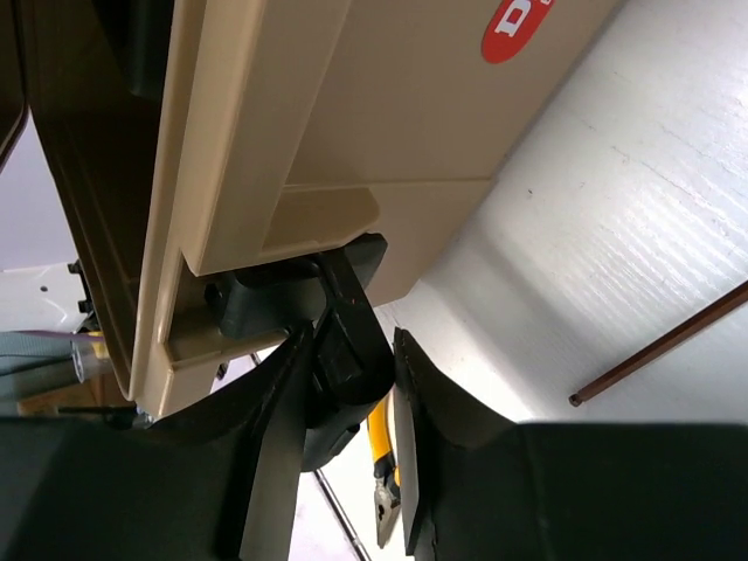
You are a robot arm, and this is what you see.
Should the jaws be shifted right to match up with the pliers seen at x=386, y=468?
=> yep
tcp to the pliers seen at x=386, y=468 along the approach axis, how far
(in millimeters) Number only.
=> 32
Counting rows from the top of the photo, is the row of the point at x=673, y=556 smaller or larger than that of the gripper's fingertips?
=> larger
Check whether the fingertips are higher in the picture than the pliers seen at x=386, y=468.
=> yep
